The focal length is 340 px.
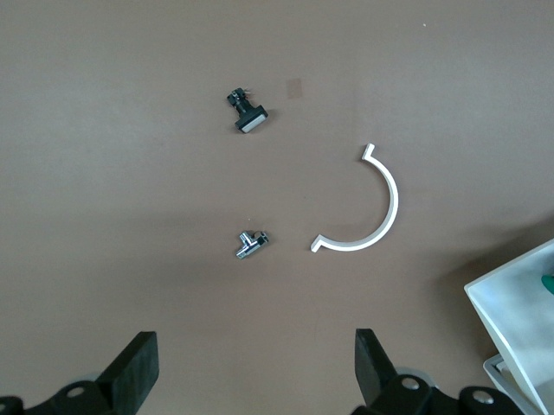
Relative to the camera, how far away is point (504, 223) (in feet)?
1.768

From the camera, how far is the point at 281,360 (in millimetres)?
602

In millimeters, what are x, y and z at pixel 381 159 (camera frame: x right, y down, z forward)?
(162, -83, 535)

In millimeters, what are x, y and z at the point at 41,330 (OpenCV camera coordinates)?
(-448, 225, 624)

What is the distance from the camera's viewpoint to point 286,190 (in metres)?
0.553

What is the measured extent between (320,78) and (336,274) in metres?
0.321

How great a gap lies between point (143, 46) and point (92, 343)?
0.536 m

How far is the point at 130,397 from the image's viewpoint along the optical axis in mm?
124

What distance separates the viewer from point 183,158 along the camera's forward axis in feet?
1.824

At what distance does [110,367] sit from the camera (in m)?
0.118

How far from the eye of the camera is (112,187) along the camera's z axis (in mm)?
572

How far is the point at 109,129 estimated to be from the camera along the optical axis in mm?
556

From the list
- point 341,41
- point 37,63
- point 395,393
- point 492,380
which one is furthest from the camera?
point 492,380

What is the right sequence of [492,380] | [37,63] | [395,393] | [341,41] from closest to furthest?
1. [395,393]
2. [341,41]
3. [37,63]
4. [492,380]

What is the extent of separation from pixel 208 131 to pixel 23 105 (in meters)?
0.318

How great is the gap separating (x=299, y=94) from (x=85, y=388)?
49.5 centimetres

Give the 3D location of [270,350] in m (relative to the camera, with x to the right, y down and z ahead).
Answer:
(-0.017, 0.251, 0.601)

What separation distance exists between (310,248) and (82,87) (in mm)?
462

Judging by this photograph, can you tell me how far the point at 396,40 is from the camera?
19.93 inches

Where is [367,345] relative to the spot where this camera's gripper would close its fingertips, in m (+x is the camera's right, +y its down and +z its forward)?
(0.045, -0.010, -0.033)

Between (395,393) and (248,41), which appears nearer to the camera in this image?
(395,393)

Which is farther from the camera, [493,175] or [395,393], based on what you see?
[493,175]

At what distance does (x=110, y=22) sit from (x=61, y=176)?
26.9cm

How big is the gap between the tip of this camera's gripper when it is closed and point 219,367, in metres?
0.512

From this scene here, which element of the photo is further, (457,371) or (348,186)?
(457,371)

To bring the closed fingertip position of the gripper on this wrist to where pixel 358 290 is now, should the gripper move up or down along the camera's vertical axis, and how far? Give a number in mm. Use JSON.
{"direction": "down", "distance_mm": 72}

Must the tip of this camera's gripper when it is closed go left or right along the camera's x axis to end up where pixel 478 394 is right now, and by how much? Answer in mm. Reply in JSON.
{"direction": "right", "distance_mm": 68}
